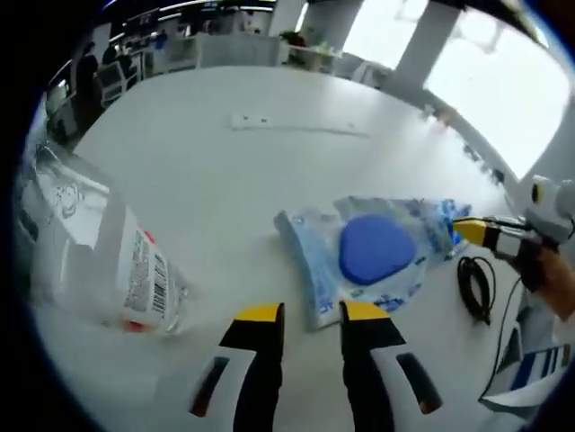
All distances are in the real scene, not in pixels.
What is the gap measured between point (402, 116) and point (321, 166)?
619 mm

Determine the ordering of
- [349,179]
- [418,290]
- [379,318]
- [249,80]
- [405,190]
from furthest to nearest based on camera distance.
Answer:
[249,80] → [405,190] → [349,179] → [418,290] → [379,318]

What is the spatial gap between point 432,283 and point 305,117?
0.374 m

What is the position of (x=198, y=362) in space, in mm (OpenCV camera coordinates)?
(-86, 113, 103)

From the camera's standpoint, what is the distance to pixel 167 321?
0.249 ft

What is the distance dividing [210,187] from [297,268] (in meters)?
0.135

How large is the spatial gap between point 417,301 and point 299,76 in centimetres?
79.5

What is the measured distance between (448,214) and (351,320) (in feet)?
0.913

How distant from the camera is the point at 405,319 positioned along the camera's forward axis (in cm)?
16.8

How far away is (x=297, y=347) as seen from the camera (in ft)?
0.437

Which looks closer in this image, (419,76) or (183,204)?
(183,204)

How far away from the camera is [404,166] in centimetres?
35.1

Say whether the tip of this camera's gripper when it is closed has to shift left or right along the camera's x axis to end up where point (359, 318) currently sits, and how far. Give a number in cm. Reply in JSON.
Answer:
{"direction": "right", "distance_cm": 3.2}

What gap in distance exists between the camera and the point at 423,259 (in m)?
0.209

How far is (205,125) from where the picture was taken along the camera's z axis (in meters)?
0.267

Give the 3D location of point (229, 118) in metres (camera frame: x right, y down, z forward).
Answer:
(-0.141, -0.189, 0.294)

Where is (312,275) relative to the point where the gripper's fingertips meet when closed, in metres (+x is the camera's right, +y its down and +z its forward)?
(0.008, -0.004, 0.035)

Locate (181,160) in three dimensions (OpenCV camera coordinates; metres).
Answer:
(-0.171, -0.083, 0.212)

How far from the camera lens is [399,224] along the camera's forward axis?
22.7cm

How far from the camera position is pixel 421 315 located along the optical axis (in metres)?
0.174

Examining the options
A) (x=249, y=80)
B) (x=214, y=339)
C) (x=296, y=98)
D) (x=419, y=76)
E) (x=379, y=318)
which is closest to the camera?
(x=379, y=318)

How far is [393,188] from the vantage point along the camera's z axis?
0.953 ft

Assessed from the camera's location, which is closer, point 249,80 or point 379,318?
point 379,318

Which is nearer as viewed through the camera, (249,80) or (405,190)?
(405,190)

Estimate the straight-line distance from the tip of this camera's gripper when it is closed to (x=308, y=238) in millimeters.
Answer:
62

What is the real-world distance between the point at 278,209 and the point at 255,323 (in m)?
0.140

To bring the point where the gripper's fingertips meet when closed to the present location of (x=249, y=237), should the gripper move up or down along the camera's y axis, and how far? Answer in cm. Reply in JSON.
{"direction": "up", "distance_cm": 3.5}
